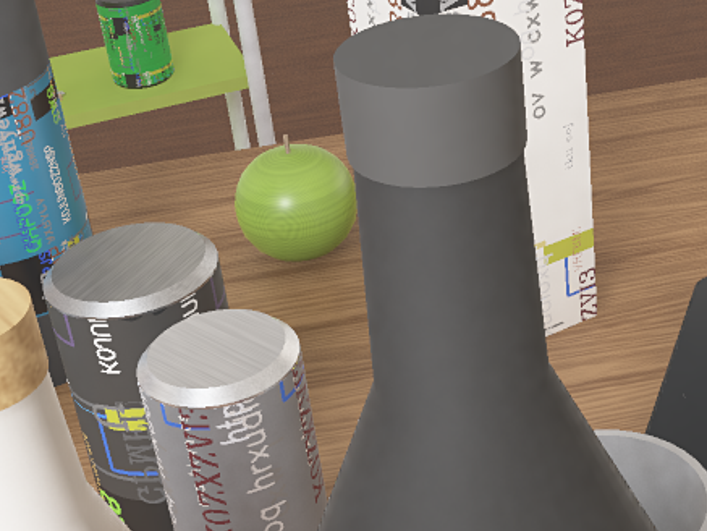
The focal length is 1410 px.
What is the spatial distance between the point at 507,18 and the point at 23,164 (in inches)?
8.88

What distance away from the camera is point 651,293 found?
2.295ft

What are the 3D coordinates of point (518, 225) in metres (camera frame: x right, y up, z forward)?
(0.027, 0.006, 0.231)

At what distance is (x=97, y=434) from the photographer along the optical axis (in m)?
0.554

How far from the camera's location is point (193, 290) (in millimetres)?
527

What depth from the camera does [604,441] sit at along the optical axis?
470mm

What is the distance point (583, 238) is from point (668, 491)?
217 millimetres

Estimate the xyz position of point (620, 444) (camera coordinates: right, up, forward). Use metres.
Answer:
(0.089, -0.060, 0.469)

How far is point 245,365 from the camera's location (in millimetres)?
453

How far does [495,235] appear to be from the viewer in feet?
0.746

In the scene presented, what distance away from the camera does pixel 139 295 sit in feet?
1.711

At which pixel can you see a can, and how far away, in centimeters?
(235, 462), 45.5 centimeters

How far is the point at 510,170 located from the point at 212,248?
1.096 feet

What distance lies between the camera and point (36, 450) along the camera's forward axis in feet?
1.039
